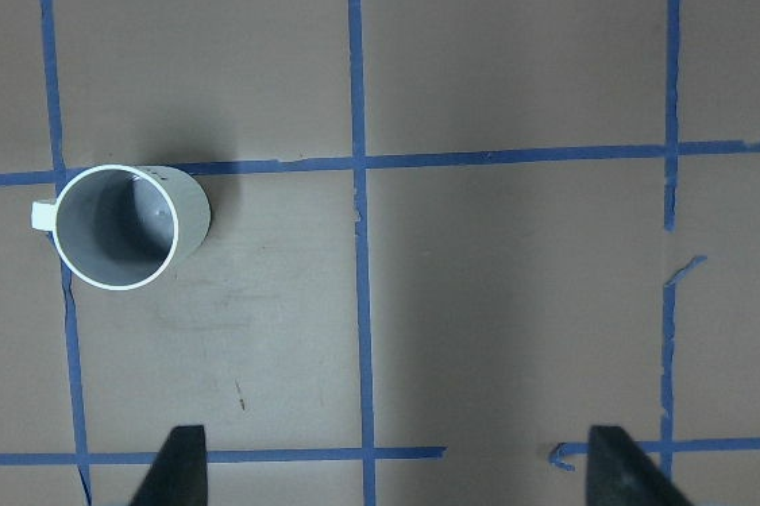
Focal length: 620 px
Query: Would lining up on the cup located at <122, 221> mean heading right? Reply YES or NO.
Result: NO
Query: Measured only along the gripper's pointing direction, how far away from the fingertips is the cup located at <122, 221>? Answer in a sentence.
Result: Counting only the direction the gripper points, the cup located at <122, 221> is ahead of the jaw tips by 344 mm.
